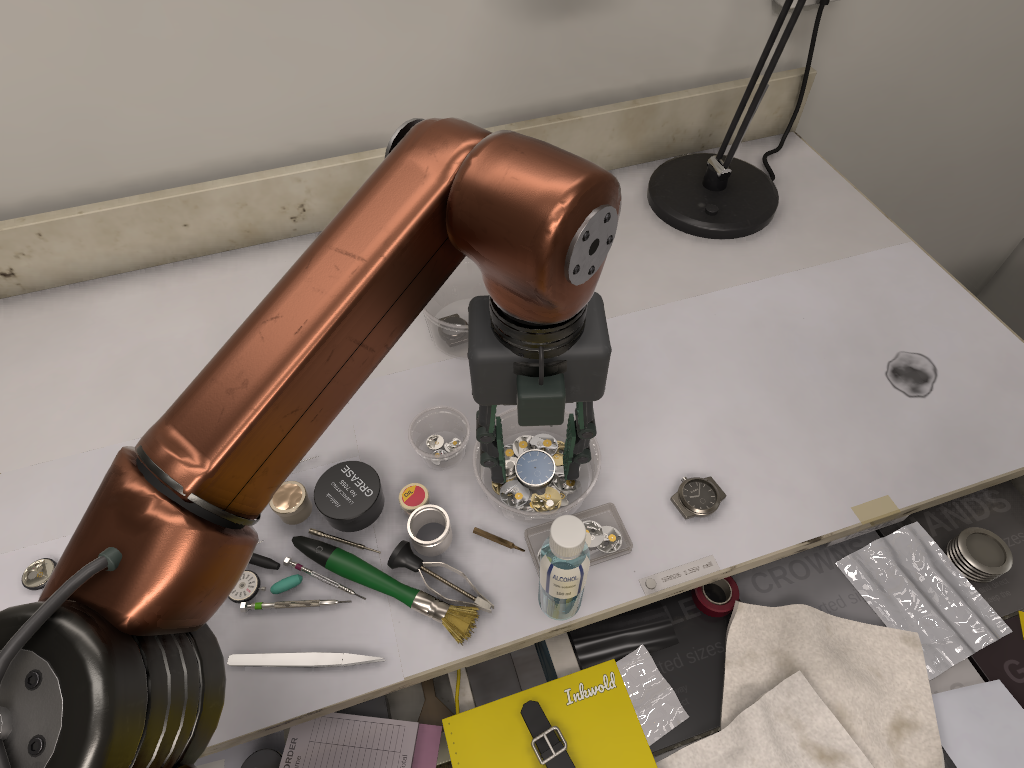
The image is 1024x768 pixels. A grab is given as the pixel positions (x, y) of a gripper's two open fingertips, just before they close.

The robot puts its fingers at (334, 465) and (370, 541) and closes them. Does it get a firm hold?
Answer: Yes

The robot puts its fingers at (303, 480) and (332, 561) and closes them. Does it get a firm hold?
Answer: No

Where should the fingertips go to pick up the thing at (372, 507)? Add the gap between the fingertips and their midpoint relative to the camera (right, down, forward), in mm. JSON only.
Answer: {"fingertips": [[315, 516], [387, 482]], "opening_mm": 70, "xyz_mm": [-146, 106, 576]}

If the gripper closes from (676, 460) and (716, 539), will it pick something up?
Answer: Yes

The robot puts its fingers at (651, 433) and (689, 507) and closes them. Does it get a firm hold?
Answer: No

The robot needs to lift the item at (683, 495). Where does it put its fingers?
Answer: [[688, 468], [708, 529]]

